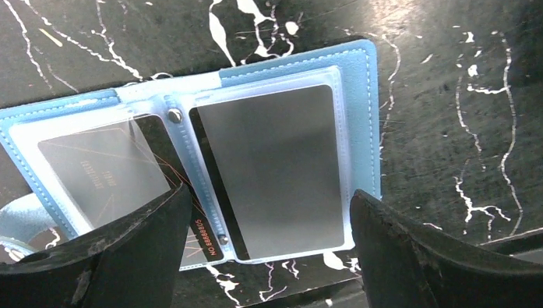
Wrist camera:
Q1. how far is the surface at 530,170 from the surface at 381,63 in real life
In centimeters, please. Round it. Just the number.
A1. 9

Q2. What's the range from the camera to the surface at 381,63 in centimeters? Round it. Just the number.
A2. 13

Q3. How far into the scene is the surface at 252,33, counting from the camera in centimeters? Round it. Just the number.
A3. 12

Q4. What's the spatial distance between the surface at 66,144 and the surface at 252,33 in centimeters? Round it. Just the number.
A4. 9

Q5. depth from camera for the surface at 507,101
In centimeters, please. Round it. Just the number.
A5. 14

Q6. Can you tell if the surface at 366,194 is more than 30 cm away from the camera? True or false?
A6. false

